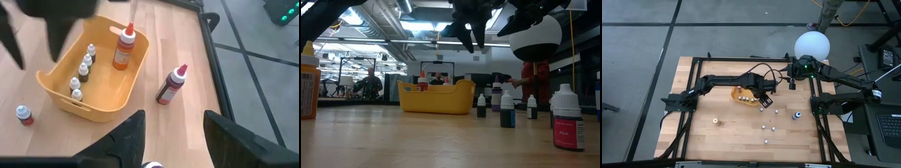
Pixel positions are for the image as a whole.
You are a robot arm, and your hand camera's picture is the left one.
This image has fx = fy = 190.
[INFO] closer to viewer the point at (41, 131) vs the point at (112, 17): The point at (41, 131).
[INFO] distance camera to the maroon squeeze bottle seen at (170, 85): 36.2 centimetres.
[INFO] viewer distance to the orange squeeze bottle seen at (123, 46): 37.2 centimetres.
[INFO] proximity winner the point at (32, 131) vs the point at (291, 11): The point at (32, 131).
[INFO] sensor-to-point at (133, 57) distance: 42.7 centimetres.
